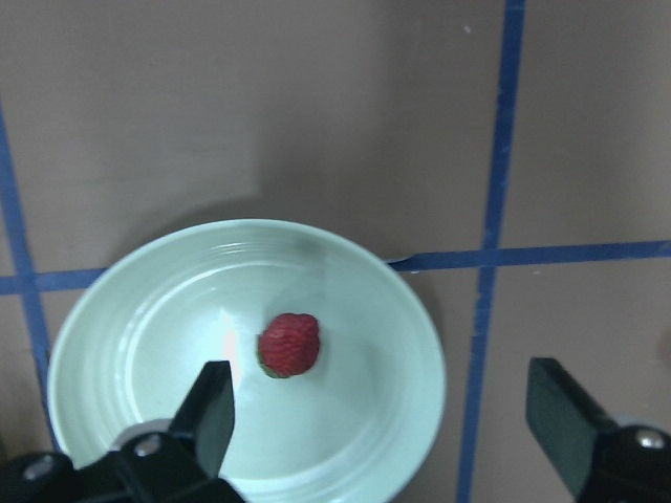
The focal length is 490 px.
1. Tell me the distance between pixel [417, 425] and pixel [107, 375].
(A) 16.9 cm
(B) 58.0 cm
(C) 107.3 cm
(D) 31.3 cm
A
2. How far is pixel [22, 413] from where the picture was taken?
(A) 27.0 cm
(B) 16.1 cm
A
3. Estimate the distance from the camera to pixel [417, 425].
(A) 6.8 cm
(B) 27.6 cm
(C) 13.7 cm
B
4. What is the distance between pixel [22, 413] and pixel [333, 205], measured point to point?
(A) 20.8 cm
(B) 71.3 cm
(C) 38.5 cm
(D) 11.2 cm
A
5. Report the depth value at pixel [262, 328].
(A) 109.6 cm
(B) 53.4 cm
(C) 26.0 cm
C
6. Figure out whether pixel [322, 476] or pixel [333, 205] is nearer the camera.
(A) pixel [322, 476]
(B) pixel [333, 205]
B
7. Less than 13 cm from the camera: is that where pixel [107, 375] is?
(A) No
(B) Yes
A
